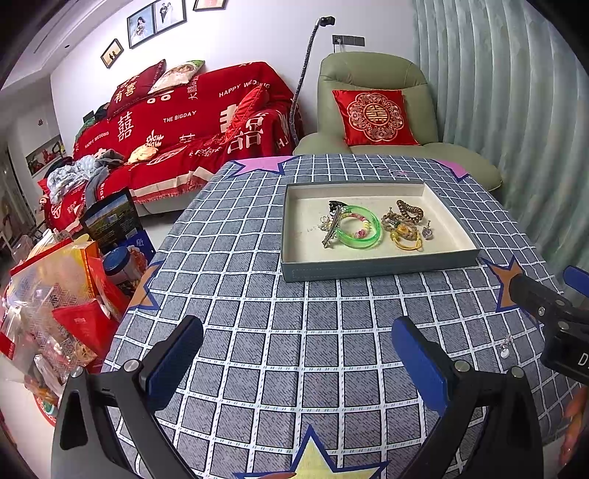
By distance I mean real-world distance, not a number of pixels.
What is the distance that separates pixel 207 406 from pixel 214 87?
1831 mm

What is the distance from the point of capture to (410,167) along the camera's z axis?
0.55 meters

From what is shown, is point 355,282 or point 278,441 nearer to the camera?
point 278,441

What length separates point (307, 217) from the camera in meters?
0.39

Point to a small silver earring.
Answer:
[504,346]

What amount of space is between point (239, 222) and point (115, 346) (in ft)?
0.97

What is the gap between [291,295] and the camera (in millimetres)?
273

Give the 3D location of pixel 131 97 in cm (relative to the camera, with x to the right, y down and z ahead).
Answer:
(-141.7, -132.4, 120.4)

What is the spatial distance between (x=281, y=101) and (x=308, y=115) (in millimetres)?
281

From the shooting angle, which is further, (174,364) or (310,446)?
(310,446)

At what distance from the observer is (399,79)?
3.306 feet

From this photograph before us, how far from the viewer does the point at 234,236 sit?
14.57 inches

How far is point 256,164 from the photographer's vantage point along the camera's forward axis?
2.004 ft

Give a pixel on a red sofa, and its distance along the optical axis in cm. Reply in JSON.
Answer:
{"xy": [176, 132], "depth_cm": 141.2}

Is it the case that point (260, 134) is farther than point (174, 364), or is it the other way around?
point (260, 134)

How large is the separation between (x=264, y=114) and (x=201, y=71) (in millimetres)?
1171

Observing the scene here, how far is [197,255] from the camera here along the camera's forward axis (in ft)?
1.12

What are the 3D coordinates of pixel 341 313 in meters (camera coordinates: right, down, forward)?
(0.051, 0.070, 0.250)

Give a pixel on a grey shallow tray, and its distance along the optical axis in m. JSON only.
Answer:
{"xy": [379, 267], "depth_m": 0.270}

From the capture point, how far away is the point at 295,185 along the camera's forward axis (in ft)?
1.38

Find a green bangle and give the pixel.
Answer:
(359, 229)
